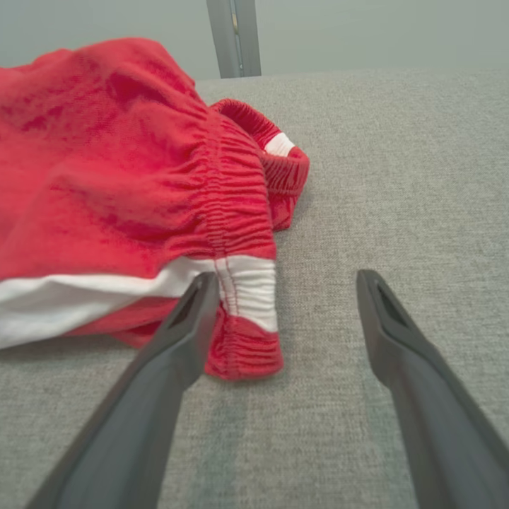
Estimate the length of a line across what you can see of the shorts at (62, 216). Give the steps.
Physical size ≈ 10.3 cm
Edges: (55, 336), (74, 50)
Size in pixels = √((74 − 55)² + (336 − 50)²) = 287 px
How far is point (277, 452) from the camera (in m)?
0.108
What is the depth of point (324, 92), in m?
0.283
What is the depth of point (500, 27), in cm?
56.0
